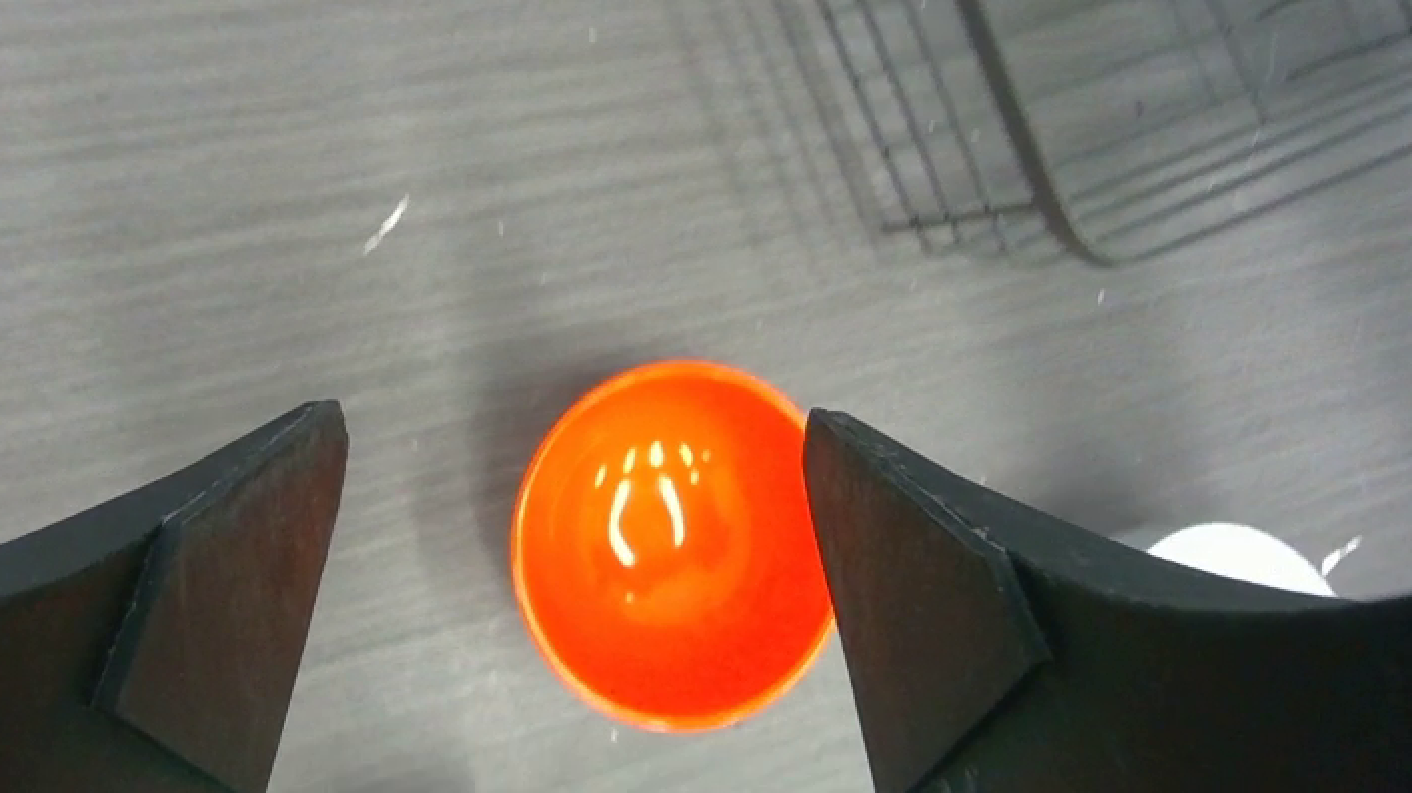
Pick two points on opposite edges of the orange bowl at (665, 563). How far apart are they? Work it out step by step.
Physical size ≈ 11.1 cm
Opposite edges: (639, 368), (691, 730)
Size in pixels = √((691 - 639)² + (730 - 368)²) = 366 px
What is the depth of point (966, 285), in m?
0.37
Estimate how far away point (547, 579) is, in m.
0.27
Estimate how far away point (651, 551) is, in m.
0.30
